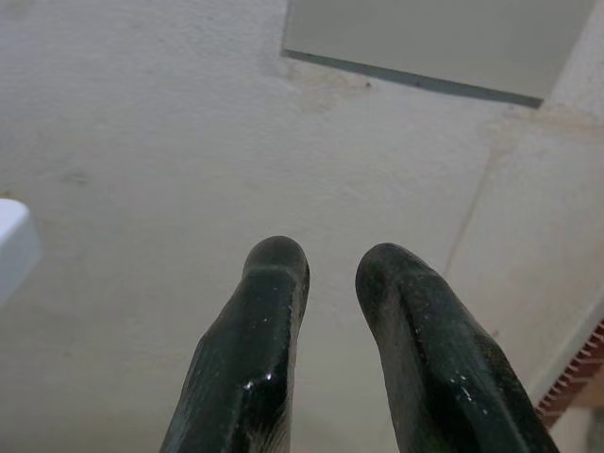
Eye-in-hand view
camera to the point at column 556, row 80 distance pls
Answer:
43.2cm.
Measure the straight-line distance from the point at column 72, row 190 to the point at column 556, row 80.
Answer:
54.6cm.
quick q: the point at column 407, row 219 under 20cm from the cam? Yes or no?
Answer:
No.
